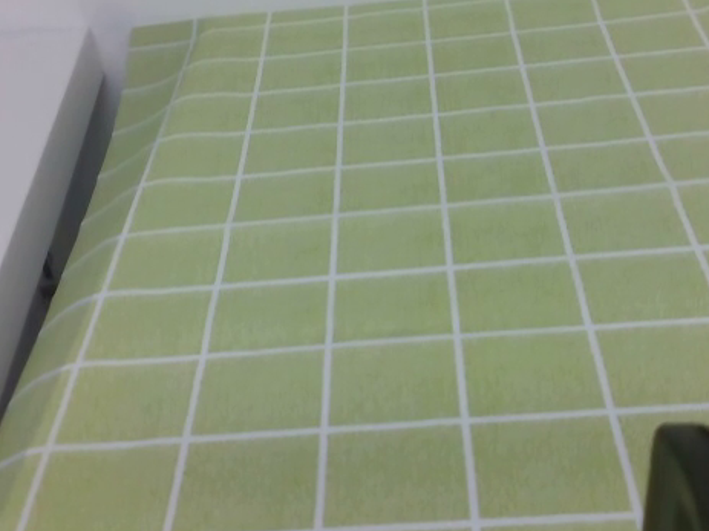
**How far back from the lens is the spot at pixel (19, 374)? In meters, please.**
0.461

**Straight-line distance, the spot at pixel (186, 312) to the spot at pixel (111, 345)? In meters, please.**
0.037

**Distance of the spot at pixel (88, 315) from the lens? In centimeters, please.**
44.4

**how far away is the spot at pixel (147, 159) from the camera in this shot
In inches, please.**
21.7

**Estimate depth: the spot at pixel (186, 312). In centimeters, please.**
43.9

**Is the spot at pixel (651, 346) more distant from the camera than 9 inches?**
yes

